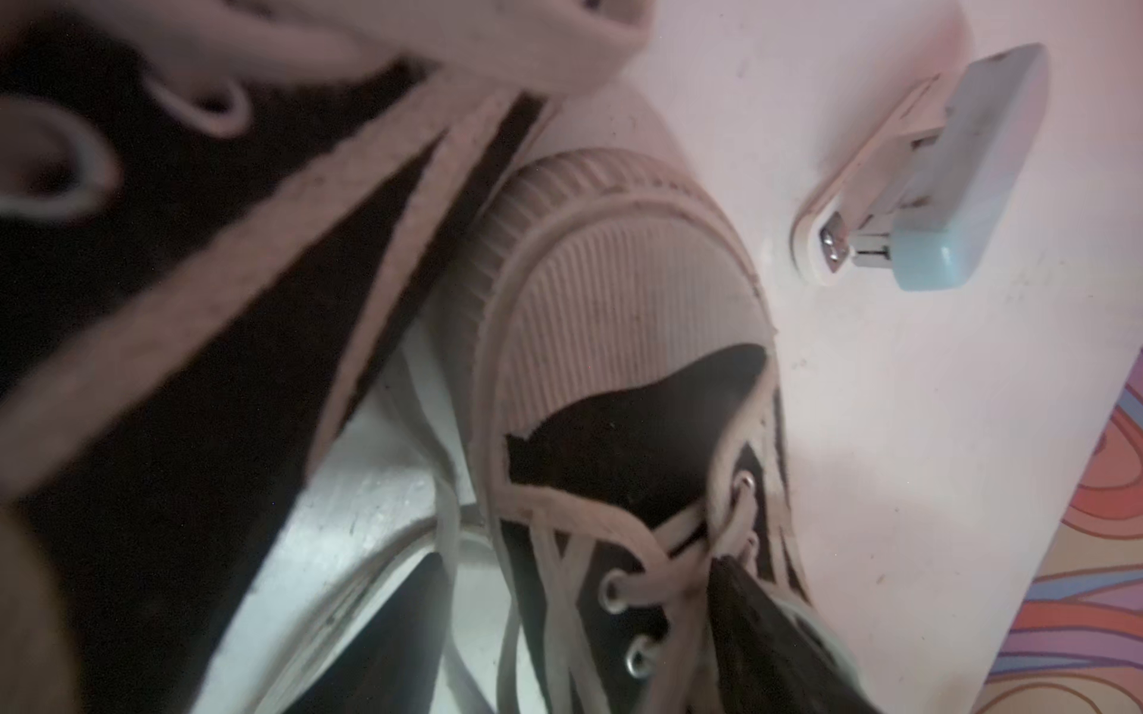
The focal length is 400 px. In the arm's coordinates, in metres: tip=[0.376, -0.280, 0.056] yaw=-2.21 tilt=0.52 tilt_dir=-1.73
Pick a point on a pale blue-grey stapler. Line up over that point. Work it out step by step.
Pale blue-grey stapler: pixel (953, 185)
Going straight down, the gripper lands at: (572, 577)
Offset right in the picture ≈ 0.126 m
Offset up in the picture ≈ 0.089 m
Picture right, in the arm's axes = (cos(yaw), sin(yaw)) = (cos(-2.21), sin(-2.21)) = (-0.597, -0.803)
Picture up, in the arm's axes = (-sin(yaw), cos(yaw)) = (0.803, -0.597)
Move = offset right × picture right + offset up × picture up = 0.126 × (-0.597, -0.803) + 0.089 × (0.803, -0.597) = (-0.004, -0.154) m
Target = tip + move = (0.376, -0.280) + (-0.004, -0.154) = (0.372, -0.434) m
Distance to move = √((-0.004)² + (-0.154)²) = 0.154 m
Lined up before the move (within 0.02 m)? 0.154 ≥ 0.02, so no
